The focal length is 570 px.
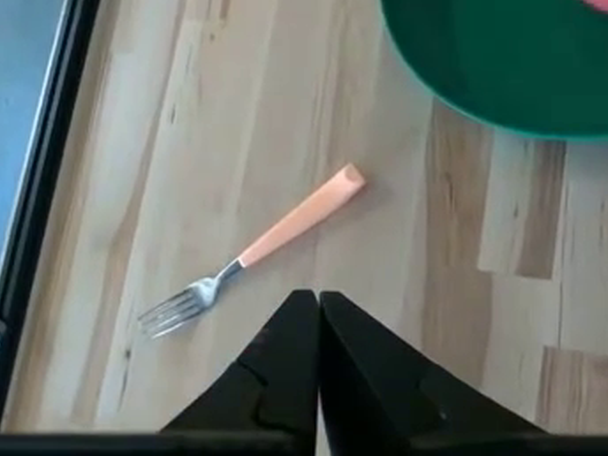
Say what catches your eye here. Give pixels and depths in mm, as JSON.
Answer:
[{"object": "fork", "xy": [251, 257], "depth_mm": 429}]

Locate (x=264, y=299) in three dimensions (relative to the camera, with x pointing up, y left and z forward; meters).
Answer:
(-0.053, 0.030, 0.422)

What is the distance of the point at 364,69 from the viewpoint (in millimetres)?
430

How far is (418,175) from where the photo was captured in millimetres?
402

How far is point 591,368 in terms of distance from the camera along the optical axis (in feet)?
1.143

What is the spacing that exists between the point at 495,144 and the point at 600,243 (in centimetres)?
8.9

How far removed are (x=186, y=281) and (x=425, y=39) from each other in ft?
0.820

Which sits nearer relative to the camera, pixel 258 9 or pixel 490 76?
pixel 490 76

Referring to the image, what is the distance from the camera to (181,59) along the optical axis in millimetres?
485

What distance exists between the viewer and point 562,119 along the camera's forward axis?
355mm

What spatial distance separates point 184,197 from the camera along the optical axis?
45.9 centimetres

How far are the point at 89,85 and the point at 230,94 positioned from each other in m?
0.147

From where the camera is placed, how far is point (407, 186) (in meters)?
0.403

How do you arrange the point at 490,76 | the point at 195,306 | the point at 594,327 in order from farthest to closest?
the point at 195,306, the point at 490,76, the point at 594,327

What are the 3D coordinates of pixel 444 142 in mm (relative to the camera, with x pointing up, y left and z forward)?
(59, -96, 401)

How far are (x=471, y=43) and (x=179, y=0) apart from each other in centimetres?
25.7

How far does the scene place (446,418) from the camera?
63mm

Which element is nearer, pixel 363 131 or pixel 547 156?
pixel 547 156
